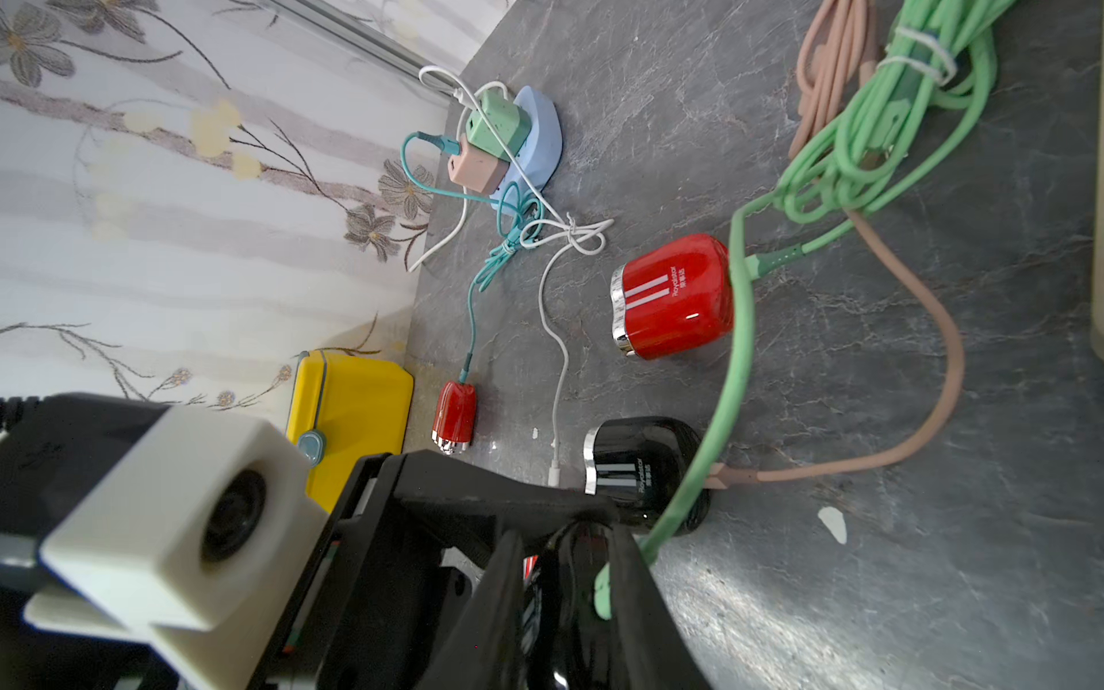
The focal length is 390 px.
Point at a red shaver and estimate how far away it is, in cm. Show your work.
Position in the image: (673, 288)
Edges: (658, 249), (685, 350)
Size in pixels = sqrt((685 - 658)^2 + (350 - 249)^2) = 105 px
Real size ≈ 5.1 cm
Depth = focal length * real size / size in pixels = 390 * 5.1 / 105 = 18.9 cm
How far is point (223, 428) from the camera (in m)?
0.081
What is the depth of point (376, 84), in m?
0.710
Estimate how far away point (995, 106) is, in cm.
13.2
